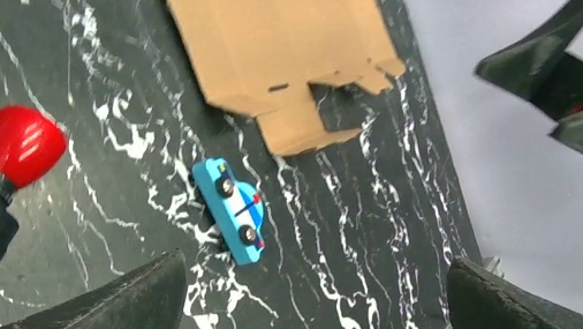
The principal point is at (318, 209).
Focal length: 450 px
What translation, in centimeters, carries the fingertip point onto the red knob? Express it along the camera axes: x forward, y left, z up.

(6.6, 14.2, 5.1)

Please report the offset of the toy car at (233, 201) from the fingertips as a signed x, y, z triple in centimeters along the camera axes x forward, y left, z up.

(17.8, 6.0, 2.5)

